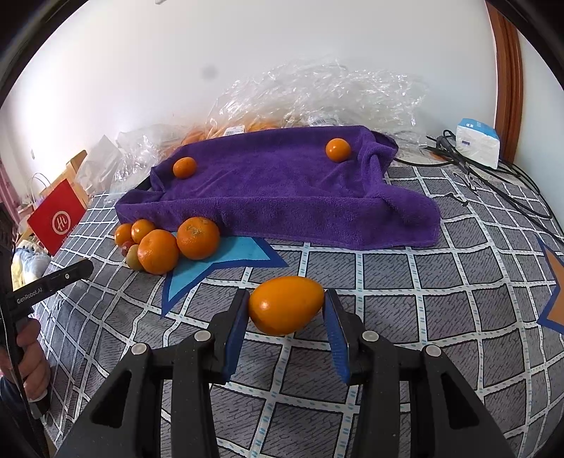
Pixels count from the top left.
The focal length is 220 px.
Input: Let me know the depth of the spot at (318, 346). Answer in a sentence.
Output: In this image, the depth of the spot at (318, 346) is roughly 117mm.
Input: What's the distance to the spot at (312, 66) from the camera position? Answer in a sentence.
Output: The camera sees the spot at (312, 66) at a depth of 344mm.
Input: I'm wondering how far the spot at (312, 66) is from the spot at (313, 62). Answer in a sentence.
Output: The segment joining the spot at (313, 62) and the spot at (312, 66) has a length of 13mm.
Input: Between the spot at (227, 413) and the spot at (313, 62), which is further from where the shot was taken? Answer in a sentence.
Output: Of the spot at (313, 62) and the spot at (227, 413), the more distant from the viewpoint is the spot at (313, 62).
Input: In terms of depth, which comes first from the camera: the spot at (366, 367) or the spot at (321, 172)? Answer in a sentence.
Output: Measured from the camera, the closer of the spot at (366, 367) and the spot at (321, 172) is the spot at (366, 367).
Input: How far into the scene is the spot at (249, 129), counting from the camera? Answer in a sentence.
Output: The spot at (249, 129) appears at a camera distance of 369mm.
